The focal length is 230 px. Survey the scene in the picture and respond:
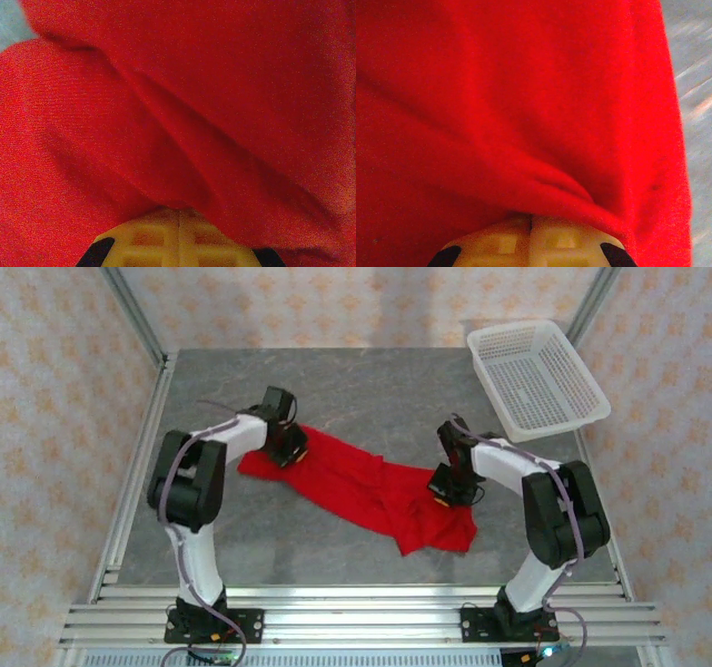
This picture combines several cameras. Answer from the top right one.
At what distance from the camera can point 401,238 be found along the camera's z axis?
83 mm

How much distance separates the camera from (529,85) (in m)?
0.08

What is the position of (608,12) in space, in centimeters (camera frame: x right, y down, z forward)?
(2.4, -4.0, 7.6)

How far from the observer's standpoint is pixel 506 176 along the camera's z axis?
0.261 ft

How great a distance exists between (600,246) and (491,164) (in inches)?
1.64

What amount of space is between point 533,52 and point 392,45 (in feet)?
0.14

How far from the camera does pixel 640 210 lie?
0.11 metres

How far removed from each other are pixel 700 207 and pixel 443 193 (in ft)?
0.53

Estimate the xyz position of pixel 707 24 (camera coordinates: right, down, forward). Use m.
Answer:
(0.071, -0.045, 0.097)

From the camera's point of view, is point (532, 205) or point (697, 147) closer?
point (532, 205)

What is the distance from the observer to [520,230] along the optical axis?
0.08 m

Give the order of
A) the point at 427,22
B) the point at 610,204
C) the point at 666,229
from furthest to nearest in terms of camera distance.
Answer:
the point at 666,229 → the point at 610,204 → the point at 427,22

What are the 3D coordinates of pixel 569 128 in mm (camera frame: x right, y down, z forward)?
(13, -2, 85)

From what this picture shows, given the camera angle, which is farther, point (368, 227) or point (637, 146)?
point (637, 146)

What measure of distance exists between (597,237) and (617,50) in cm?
6.3

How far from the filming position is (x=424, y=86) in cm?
6.9

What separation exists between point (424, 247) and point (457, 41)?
73 mm

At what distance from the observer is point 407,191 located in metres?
0.08

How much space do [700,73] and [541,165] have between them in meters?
0.09

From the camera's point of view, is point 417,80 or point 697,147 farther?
point 697,147

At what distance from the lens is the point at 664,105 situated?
0.10 meters

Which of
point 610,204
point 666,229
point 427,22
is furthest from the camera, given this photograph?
point 666,229

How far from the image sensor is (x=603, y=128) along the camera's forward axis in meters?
0.09
